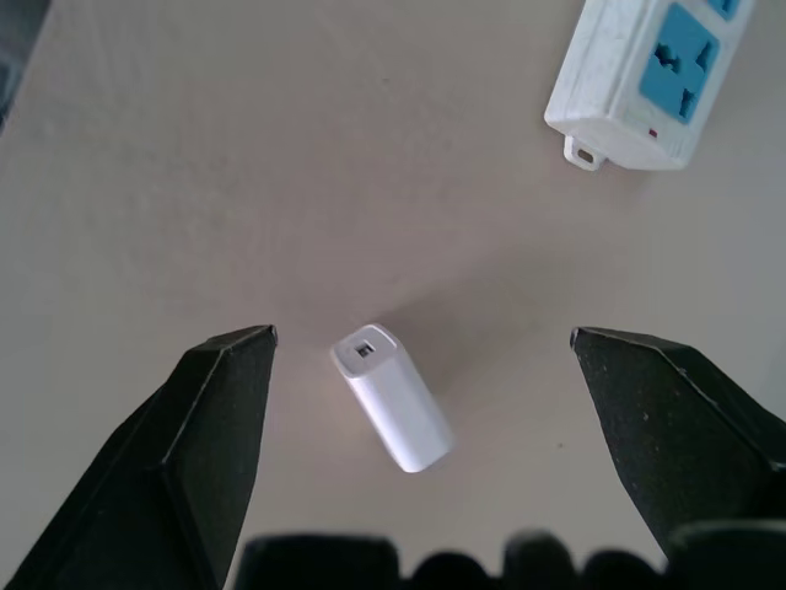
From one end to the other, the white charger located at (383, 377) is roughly 2.3 in.
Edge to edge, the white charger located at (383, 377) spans 0.9 in.
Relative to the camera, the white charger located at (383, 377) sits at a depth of 6.7 in.
